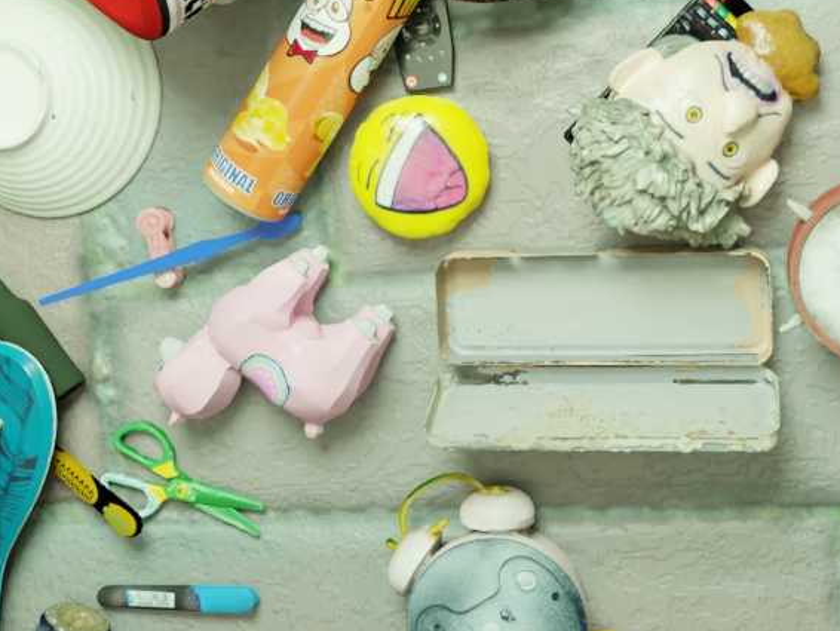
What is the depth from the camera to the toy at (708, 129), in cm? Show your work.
Opposite edges: (568, 128), (787, 128)
Actual span across the view ≈ 13.2 cm
Apparent span = 787 − 568 = 219 px
Focal length ≈ 1360 px
Distance from the camera = focal length × actual span ÷ apparent span = 1360 × 13.2 ÷ 219 = 82.0 cm
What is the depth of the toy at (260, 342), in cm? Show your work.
Opposite edges: (161, 342), (389, 342)
Actual span across the view ≈ 15.3 cm
Apparent span = 389 − 161 = 228 px
Distance from the camera = focal length × actual span ÷ apparent span = 1360 × 15.3 ÷ 228 = 91.3 cm
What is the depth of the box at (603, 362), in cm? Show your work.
Opposite edges: (438, 349), (774, 349)
Actual span across the view ≈ 20.9 cm
Apparent span = 774 − 438 = 336 px
Distance from the camera = focal length × actual span ÷ apparent span = 1360 × 20.9 ÷ 336 = 84.6 cm
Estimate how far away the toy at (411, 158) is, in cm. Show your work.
Opposite edges: (419, 94), (419, 239)
Actual span across the view ≈ 9.5 cm
Apparent span = 239 − 94 = 145 px
Distance from the camera = focal length × actual span ÷ apparent span = 1360 × 9.5 ÷ 145 = 89.1 cm
